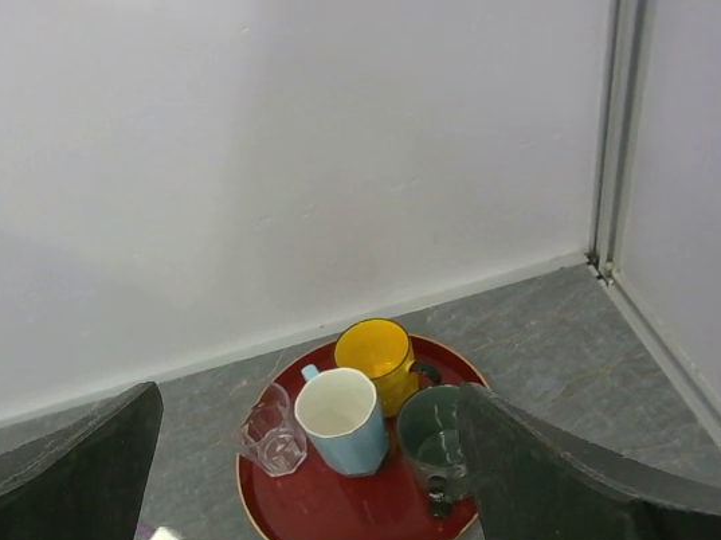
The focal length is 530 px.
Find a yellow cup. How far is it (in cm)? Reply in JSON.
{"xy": [373, 345], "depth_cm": 61.3}
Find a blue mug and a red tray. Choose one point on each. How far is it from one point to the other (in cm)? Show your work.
Blue mug: at (337, 410), depth ≈ 51.6 cm
Red tray: at (337, 524), depth ≈ 55.1 cm
Gap in the image plane ≈ 12.6 cm
Depth gap = 55.1 − 51.6 = 3.5 cm
Straight-line distance = √(gap in the image plane² + depth gap²) = √(12.6² + 3.5²) = 13.1 cm
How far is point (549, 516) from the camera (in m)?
0.091
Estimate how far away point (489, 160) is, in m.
0.620
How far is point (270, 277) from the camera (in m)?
0.710
